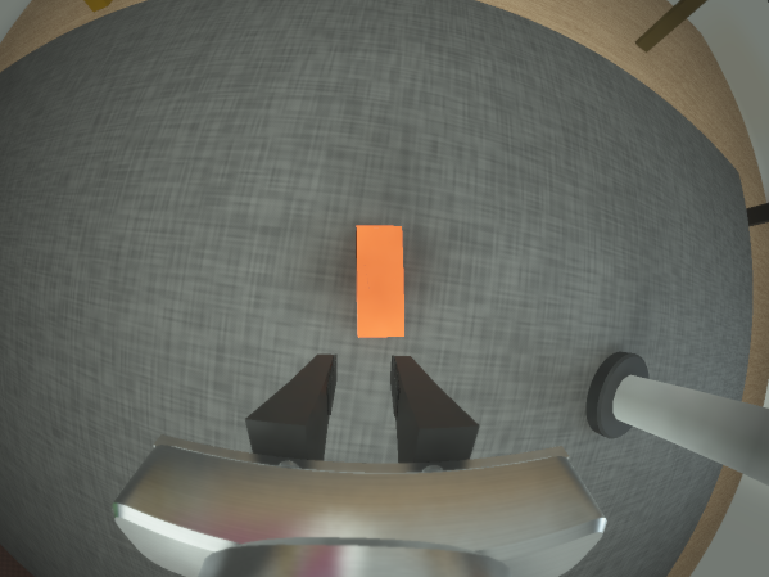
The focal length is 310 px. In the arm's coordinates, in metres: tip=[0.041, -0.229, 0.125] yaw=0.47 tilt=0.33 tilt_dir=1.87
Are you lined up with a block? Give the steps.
Block: at (379, 282)
Where the gripper would land: (357, 341)
Gap right in the image ≈ 0.012 m
Gap up in the image ≈ 0.043 m
Image right, in the arm's axes = (cos(yaw), sin(yaw)) = (cos(0.47), sin(0.47)) = (0.892, 0.453)
Image up, in the arm's axes = (-sin(yaw), cos(yaw)) = (-0.453, 0.892)
Move = gap right * image right + gap up * image up = 0.012 * (0.892, 0.453) + 0.043 * (-0.453, 0.892) = (-0.009, 0.044) m
New position = tip + move = (0.041, -0.229) + (-0.009, 0.044) = (0.032, -0.185) m
Length of the move = sqrt((-0.009)^2 + 0.044^2) = 0.045 m
Lined up (within 0.02 m)? 0.045 >= 0.02, so no
